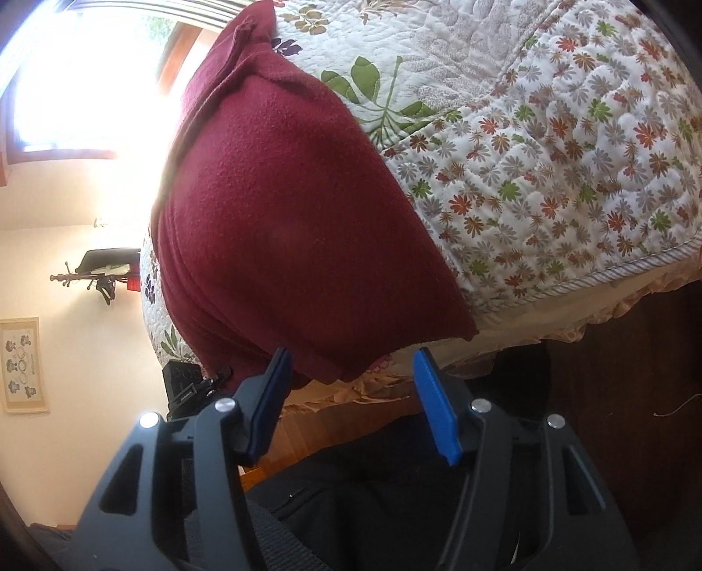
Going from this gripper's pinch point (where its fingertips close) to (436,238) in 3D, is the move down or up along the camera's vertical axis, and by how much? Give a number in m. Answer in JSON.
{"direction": "up", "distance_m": 0.071}

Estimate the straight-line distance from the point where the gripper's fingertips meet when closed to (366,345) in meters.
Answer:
0.143

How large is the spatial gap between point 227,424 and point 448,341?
310 millimetres

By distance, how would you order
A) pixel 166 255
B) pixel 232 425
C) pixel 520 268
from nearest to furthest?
pixel 232 425, pixel 520 268, pixel 166 255

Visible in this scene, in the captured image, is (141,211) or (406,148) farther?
(141,211)

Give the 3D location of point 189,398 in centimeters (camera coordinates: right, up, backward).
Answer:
(-27.4, -18.4, -36.4)

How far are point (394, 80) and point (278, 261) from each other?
174 millimetres

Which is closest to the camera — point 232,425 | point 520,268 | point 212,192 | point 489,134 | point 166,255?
point 232,425

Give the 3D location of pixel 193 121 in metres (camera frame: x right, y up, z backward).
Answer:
(-0.181, 0.190, -0.222)

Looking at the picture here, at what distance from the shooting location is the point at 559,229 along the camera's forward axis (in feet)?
0.450

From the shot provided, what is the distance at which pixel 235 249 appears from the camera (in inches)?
8.94

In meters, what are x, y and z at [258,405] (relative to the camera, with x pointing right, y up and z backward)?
(-0.033, -0.040, -0.083)

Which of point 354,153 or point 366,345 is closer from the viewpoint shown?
point 354,153

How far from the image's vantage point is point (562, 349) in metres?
0.607

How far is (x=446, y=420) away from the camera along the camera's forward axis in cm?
7.7

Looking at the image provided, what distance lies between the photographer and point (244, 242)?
0.219 metres

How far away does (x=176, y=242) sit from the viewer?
275 millimetres

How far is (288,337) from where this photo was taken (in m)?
0.294

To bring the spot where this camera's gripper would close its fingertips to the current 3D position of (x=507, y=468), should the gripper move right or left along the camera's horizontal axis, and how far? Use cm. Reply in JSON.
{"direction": "right", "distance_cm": 3.9}

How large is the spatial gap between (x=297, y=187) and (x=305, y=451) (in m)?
1.840

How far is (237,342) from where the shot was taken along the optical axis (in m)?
0.341

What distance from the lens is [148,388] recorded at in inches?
72.41

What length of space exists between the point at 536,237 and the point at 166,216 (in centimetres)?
41.1

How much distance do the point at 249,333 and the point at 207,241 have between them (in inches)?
4.52

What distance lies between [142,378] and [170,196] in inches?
98.83

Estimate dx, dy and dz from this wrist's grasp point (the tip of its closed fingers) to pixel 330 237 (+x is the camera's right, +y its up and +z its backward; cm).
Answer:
(-1.7, 7.3, -6.0)

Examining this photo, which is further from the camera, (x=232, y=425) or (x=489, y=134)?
(x=489, y=134)
